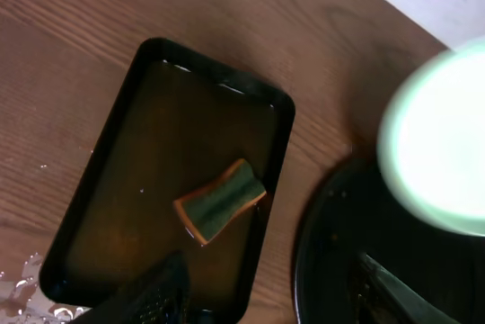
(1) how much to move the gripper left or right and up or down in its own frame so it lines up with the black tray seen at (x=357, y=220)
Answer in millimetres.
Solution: 124 millimetres right, 180 millimetres down.
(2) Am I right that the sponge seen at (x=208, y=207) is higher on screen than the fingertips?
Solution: Yes.
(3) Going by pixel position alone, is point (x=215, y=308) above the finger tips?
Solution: No.
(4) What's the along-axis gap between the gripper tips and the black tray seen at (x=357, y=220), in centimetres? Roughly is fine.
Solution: 26 centimetres.
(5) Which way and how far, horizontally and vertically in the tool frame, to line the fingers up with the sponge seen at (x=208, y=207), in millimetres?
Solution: 64 millimetres left, 112 millimetres down.
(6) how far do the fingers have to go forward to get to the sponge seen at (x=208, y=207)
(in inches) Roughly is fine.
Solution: 8 inches.
